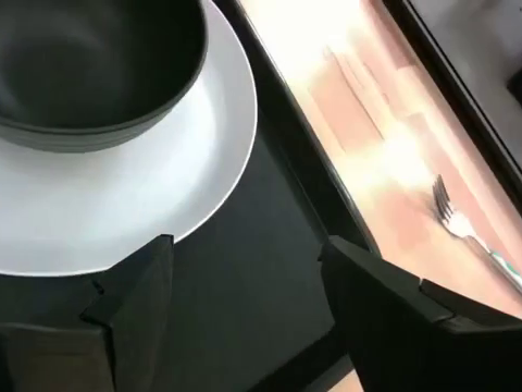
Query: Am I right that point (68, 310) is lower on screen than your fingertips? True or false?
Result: true
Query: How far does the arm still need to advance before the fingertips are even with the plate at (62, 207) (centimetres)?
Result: 10.4 cm
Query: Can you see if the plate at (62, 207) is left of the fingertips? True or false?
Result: true
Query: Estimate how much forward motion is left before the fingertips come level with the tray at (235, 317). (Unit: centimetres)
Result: 9.8 cm
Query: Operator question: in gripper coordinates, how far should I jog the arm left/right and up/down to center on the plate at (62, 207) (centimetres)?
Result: 10.8 cm left, then 2.7 cm down
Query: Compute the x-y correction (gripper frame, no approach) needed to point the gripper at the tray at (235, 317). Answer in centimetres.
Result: 0.2 cm left, then 10.4 cm down
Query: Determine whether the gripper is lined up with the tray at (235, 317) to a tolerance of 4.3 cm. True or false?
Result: false
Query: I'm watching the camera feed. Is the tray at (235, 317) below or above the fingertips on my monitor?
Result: below
